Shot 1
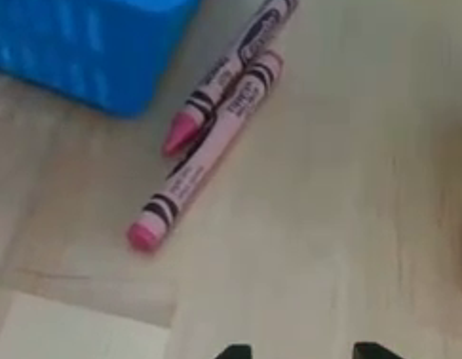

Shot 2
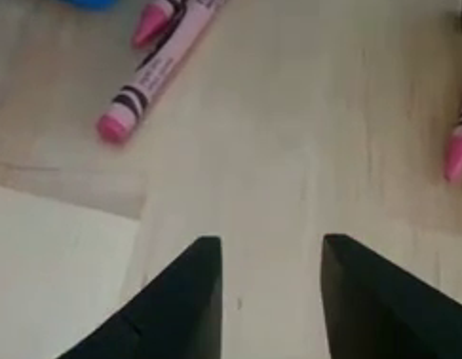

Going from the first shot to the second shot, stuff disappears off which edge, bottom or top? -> Top.
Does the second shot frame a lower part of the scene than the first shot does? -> Yes.
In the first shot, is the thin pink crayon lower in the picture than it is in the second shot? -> Yes.
